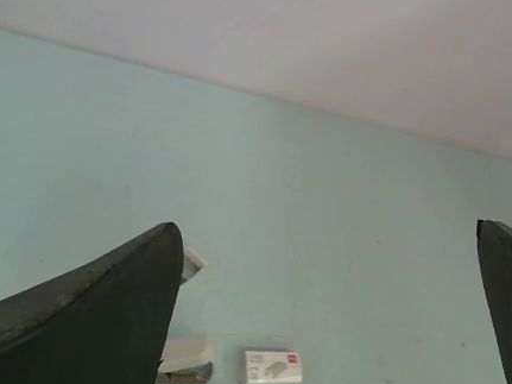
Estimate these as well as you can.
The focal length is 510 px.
the stapler seen at <185, 359> depth value: 439 mm
shallower of the surface at <12, 338> and the surface at <293, 351>: The surface at <12, 338>
camera depth of the surface at <477, 153>: 865 mm
depth at the surface at <320, 85>: 761 mm
direct distance the surface at <293, 351>–the surface at <435, 87>: 472 mm
